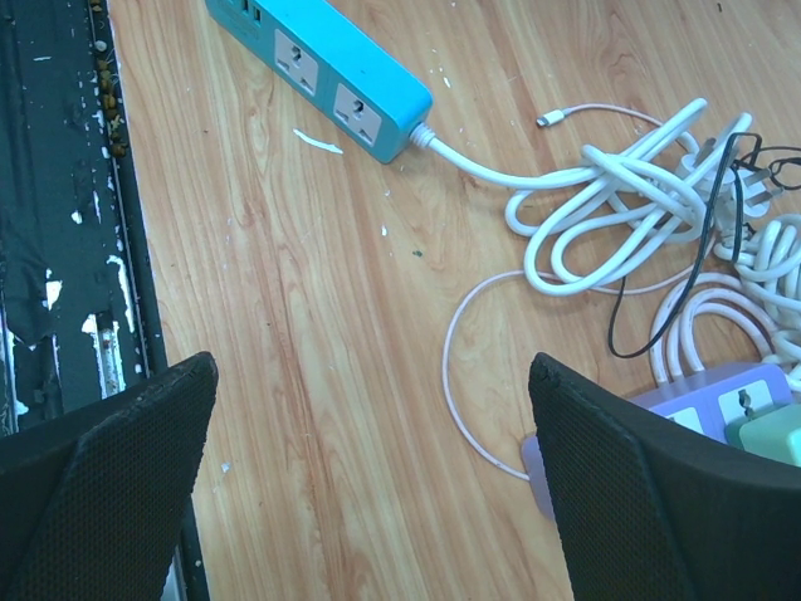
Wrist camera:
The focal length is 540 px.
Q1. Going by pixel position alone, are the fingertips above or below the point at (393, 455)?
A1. above

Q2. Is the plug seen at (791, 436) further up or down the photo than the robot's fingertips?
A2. down

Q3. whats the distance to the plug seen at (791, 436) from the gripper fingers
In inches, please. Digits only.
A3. 9.3

